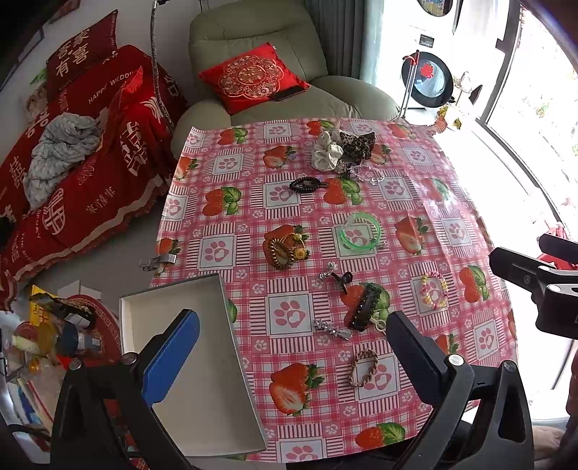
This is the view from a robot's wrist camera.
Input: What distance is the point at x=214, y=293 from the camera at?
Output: 35.3 cm
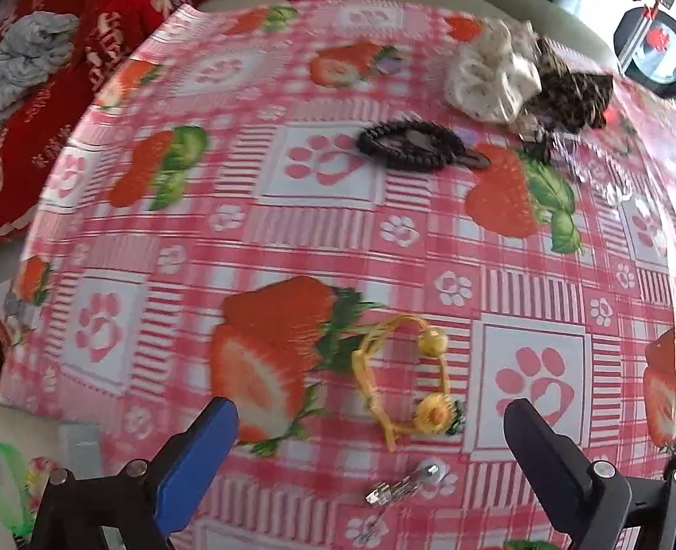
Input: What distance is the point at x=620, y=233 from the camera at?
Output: 16.1 cm
